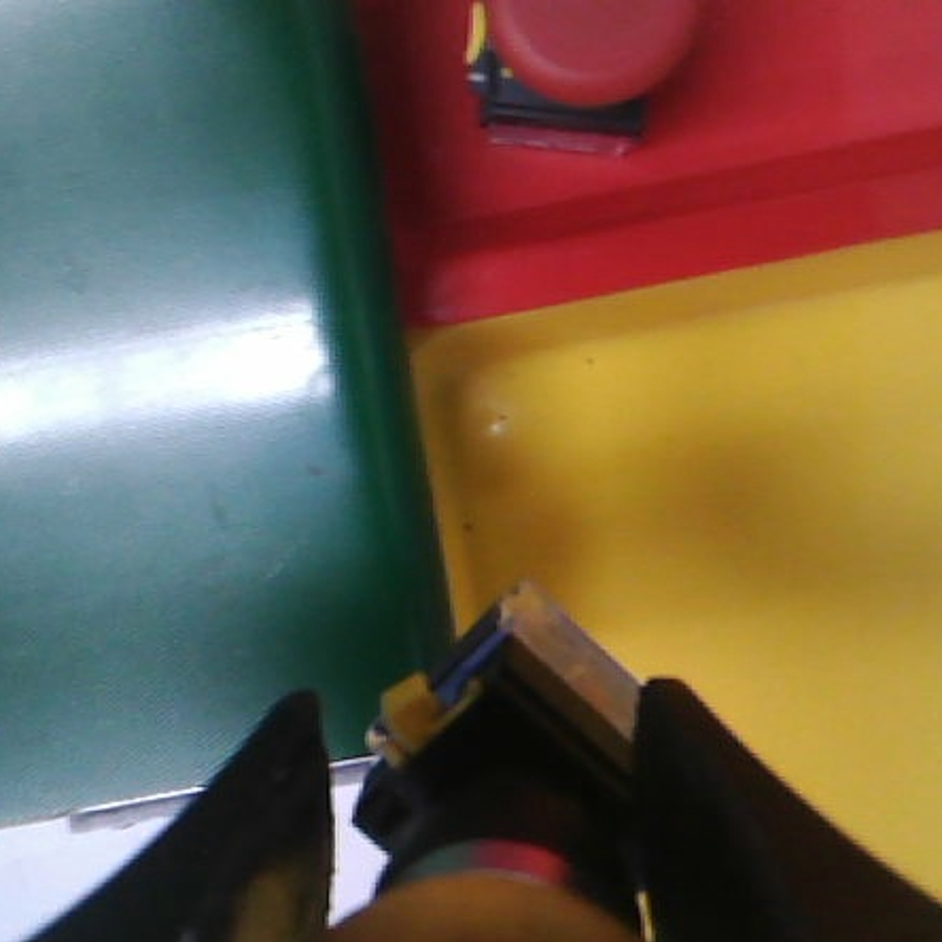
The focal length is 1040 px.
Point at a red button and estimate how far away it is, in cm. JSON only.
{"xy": [580, 51], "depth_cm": 18.3}
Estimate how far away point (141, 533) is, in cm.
20.2
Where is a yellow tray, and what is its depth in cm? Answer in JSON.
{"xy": [841, 489], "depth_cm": 27.6}
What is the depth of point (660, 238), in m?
0.236
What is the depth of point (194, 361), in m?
0.198
